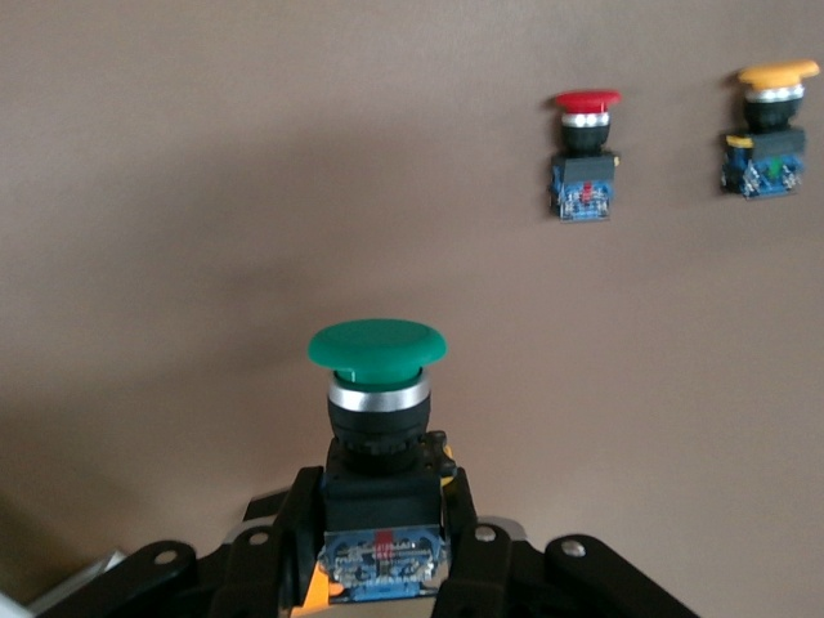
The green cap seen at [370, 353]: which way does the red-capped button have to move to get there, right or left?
left
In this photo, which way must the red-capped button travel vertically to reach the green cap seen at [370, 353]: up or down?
down
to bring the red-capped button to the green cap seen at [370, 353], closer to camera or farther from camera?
closer
